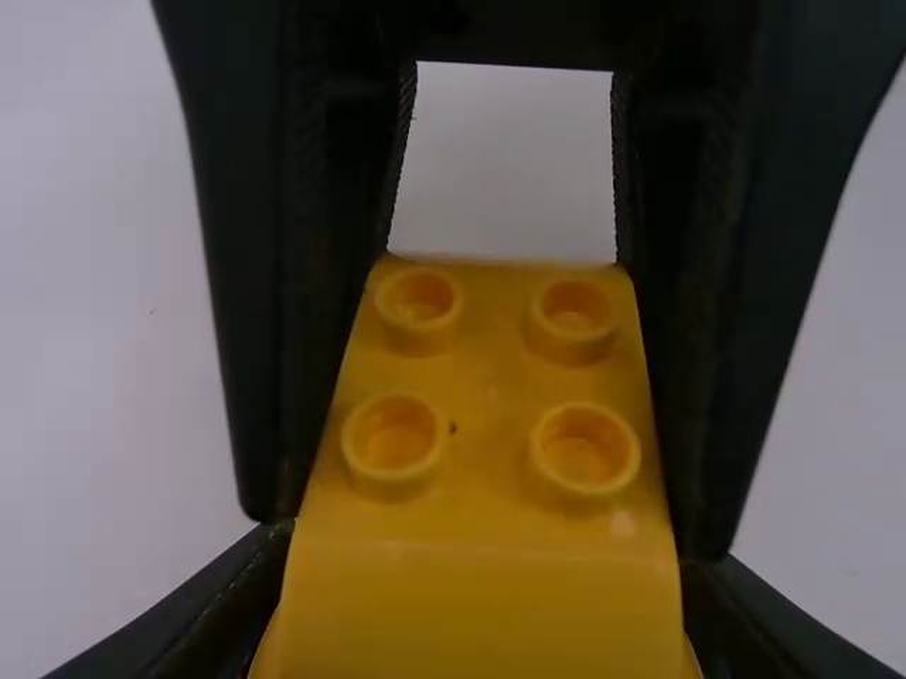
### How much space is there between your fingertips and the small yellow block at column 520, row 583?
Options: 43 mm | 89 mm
43 mm

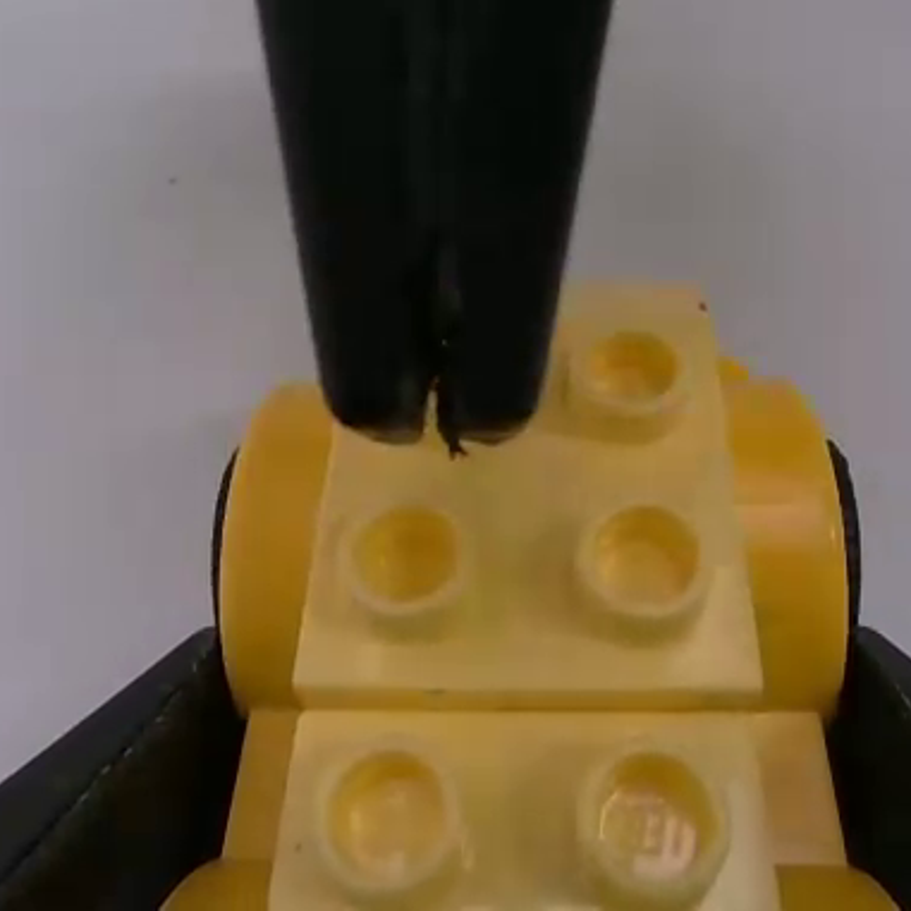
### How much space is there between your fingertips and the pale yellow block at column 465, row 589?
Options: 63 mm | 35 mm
35 mm

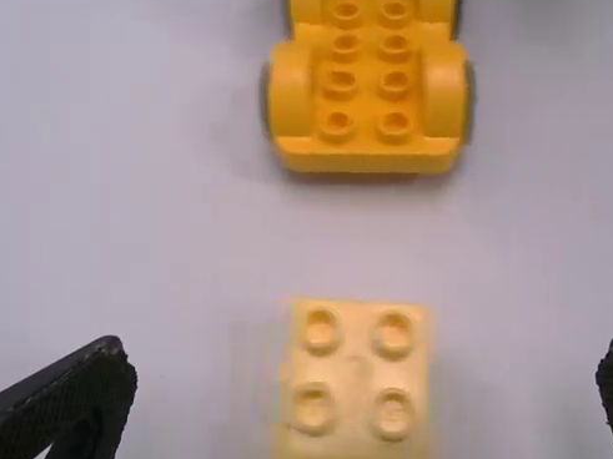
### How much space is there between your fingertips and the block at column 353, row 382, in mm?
9 mm

